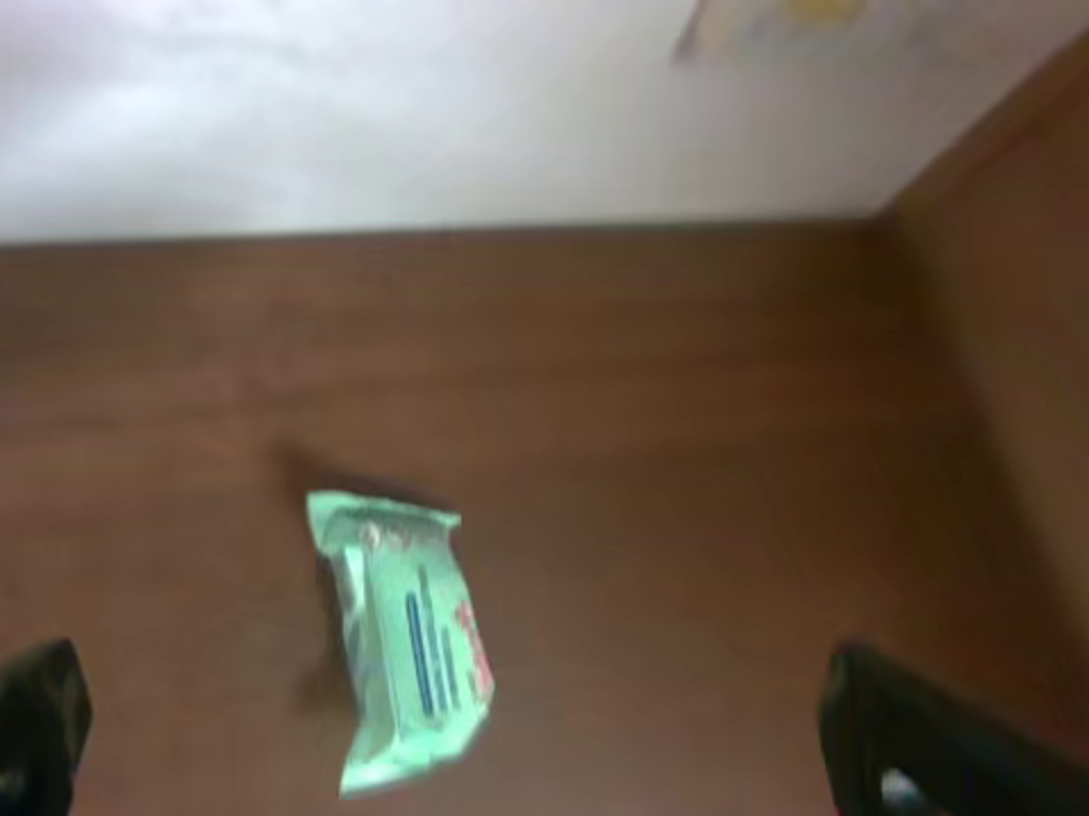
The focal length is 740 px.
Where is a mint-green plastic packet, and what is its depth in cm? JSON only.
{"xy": [424, 685], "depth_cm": 30.8}
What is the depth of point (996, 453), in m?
0.458
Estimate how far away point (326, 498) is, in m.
0.327
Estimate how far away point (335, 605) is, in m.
0.353
